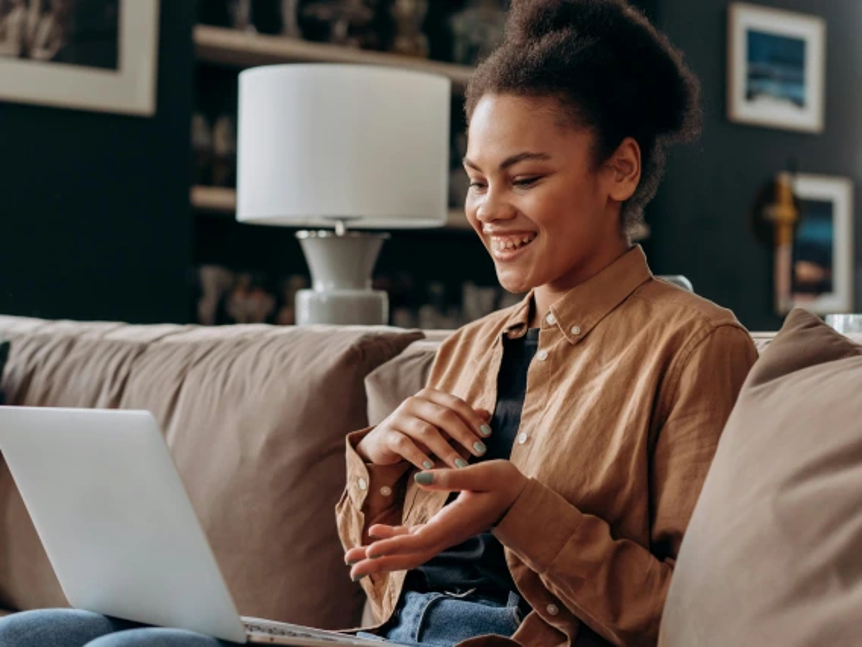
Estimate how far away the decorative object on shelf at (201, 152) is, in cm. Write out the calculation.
Edges: (200, 112), (204, 184)
True size ≈ 22.5 cm
Size in the image = √((204 − 200)² + (184 − 112)²) = 72 px
Focal length ≈ 1300 px
Distance from the camera = focal length × true size / size in the image = 1300 × 22.5 / 72 = 406.2 cm
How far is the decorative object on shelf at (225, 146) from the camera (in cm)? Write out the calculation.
Edges: (224, 114), (224, 185)
True size ≈ 22.7 cm
Size in the image = 185 − 114 = 71 px
Distance from the camera = focal length × true size / size in the image = 1300 × 22.7 / 71 = 415.6 cm
